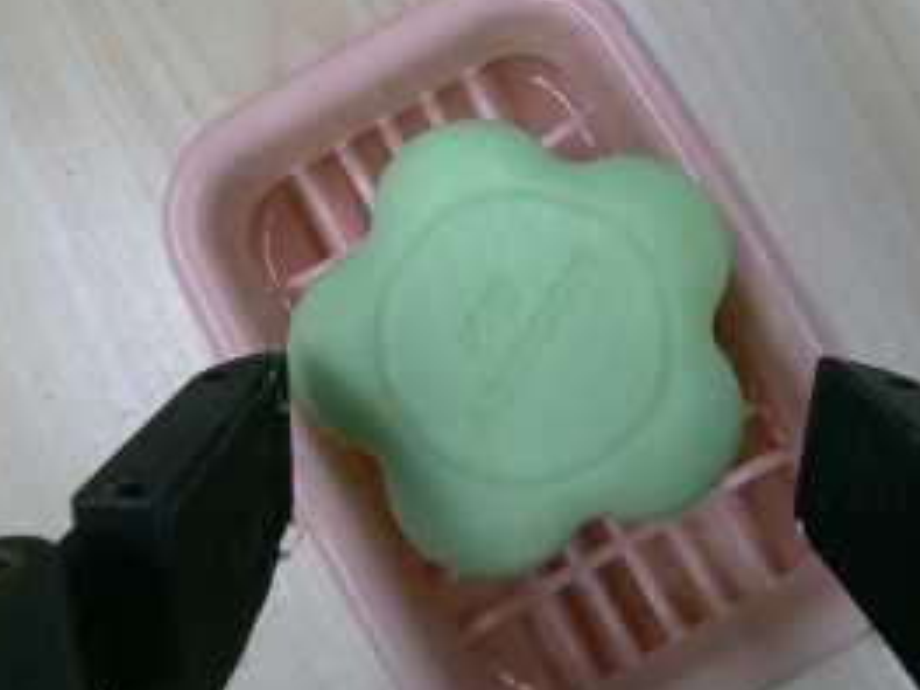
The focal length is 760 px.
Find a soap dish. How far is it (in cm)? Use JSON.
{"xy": [582, 660], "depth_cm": 13.2}
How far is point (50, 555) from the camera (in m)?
0.065
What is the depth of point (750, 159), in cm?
15.2
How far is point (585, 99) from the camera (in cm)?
13.0
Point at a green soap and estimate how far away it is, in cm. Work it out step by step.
Location: (505, 355)
Edge pixels: (496, 124), (527, 564)
Size in pixels = sqrt((527 - 496)^2 + (564 - 124)^2) = 441 px
Actual size: about 6.0 cm
Depth = focal length * actual size / size in pixels = 760 * 6.0 / 441 = 10.3 cm
